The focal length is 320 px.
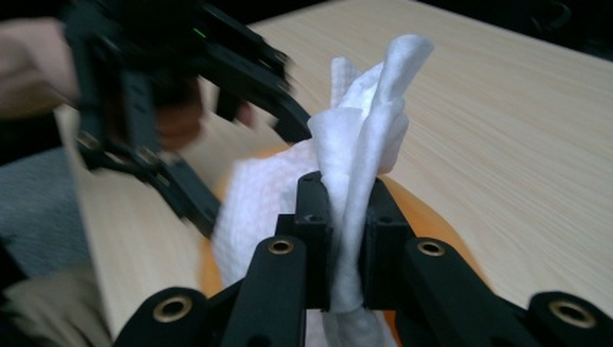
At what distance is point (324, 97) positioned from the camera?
14.63 inches

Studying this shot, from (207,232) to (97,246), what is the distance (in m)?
0.17

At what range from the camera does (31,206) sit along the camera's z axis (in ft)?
3.73

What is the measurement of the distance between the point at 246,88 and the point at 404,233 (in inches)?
5.16

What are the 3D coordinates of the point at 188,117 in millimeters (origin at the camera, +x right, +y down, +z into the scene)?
(-73, -34, 194)

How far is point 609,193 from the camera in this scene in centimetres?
25.4

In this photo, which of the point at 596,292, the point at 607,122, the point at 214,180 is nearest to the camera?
the point at 596,292

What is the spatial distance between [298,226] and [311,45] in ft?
1.48

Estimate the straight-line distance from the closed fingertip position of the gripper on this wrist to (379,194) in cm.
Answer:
2.7

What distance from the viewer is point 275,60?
0.18 meters

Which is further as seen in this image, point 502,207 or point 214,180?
point 214,180

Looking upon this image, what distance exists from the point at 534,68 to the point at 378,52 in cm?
19.7

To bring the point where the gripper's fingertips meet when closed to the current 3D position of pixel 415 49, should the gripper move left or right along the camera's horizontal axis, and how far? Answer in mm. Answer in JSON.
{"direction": "right", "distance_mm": 22}

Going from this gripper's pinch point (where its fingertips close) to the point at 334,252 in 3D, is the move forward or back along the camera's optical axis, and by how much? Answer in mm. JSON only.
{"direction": "back", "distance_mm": 29}

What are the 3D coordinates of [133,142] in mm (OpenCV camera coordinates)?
(-72, -13, 130)

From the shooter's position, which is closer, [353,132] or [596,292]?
[353,132]

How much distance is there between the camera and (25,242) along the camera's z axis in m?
1.03

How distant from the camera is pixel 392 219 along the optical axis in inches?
2.95

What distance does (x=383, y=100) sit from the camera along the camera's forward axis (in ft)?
0.29

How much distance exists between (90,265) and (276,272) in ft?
1.19

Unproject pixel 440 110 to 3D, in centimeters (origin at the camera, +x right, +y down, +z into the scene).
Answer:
(14.7, -6.9, 34.3)

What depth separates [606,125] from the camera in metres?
0.31

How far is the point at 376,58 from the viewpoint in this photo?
43.3cm

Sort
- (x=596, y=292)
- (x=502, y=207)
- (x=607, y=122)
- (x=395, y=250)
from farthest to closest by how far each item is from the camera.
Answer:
(x=607, y=122)
(x=502, y=207)
(x=596, y=292)
(x=395, y=250)

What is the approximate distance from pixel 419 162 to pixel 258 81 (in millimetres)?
182

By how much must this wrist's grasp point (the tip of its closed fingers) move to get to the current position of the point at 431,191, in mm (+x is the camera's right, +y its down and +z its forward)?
(97, 9, 152)

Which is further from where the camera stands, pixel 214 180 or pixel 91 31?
pixel 214 180
